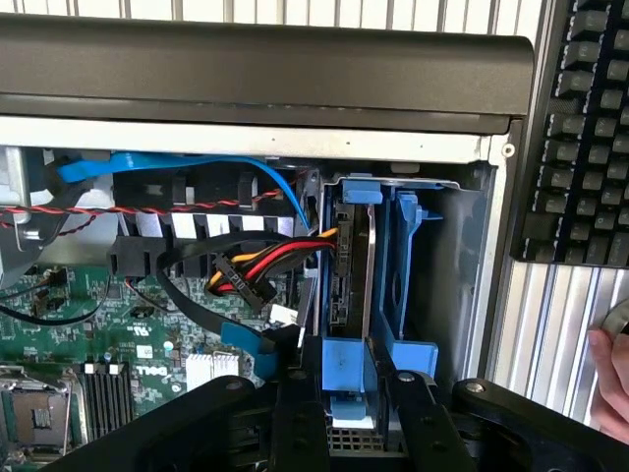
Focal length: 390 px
Which has the larger depth value, the point at (268, 75) or the point at (428, 212)?
Answer:
The point at (428, 212)
Let me know the depth of the point at (530, 285). No need to be exact.
Answer:
34 centimeters
Which is further into the scene, the point at (344, 70) or the disk near (346, 374)?
Answer:
The disk near (346, 374)
